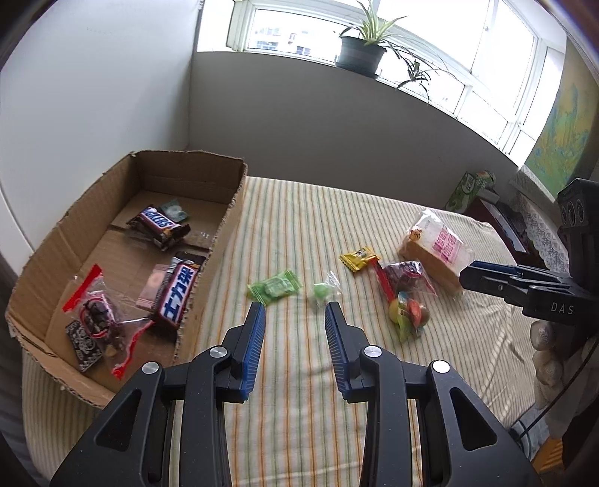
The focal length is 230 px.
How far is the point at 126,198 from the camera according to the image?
23.0cm

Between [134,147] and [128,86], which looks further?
[134,147]

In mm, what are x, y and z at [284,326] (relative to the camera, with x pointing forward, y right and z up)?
(187, -9, -65)

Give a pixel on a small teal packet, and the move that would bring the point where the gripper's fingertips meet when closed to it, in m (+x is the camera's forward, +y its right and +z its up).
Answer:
[175, 212], offset (0.102, -0.135, 0.075)

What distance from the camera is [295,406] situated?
0.142 meters

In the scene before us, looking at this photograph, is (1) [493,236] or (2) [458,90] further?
(2) [458,90]

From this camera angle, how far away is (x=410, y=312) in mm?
196

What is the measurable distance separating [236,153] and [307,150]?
0.231 metres

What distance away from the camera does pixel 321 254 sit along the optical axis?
25.3cm

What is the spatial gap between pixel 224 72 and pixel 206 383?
712 mm

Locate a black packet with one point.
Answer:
(84, 341)

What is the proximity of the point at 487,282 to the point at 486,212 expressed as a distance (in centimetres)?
83.6

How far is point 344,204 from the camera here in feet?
1.071

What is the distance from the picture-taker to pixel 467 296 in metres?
0.254

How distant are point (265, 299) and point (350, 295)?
0.086 metres

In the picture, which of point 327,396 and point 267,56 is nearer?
point 327,396

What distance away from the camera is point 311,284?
0.731 feet

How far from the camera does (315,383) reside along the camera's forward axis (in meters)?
0.157

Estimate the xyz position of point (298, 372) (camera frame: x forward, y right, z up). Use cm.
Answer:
(16.1, 0.3, -9.6)
